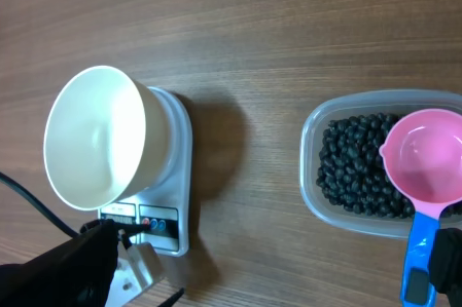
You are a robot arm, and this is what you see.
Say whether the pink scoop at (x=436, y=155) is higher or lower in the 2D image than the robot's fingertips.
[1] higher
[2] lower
1
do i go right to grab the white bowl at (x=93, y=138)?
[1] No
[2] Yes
1
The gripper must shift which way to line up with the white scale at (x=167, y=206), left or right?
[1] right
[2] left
2
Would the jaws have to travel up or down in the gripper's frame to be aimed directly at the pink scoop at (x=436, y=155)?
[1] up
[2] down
2
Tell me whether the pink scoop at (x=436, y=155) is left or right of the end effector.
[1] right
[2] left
1
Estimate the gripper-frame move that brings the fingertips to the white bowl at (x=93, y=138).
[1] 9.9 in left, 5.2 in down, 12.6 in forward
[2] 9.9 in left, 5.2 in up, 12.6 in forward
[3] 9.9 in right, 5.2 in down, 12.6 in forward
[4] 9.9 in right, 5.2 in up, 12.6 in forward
1
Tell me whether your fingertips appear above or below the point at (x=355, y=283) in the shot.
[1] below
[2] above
2
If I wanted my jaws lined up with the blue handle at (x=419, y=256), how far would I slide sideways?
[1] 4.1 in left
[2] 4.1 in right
2
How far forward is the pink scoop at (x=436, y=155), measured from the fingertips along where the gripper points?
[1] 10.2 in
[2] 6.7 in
2
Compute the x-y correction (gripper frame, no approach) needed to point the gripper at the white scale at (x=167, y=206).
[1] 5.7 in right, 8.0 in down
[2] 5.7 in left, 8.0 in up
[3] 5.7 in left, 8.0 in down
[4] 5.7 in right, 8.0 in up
3
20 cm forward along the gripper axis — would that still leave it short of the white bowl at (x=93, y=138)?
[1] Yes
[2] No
1
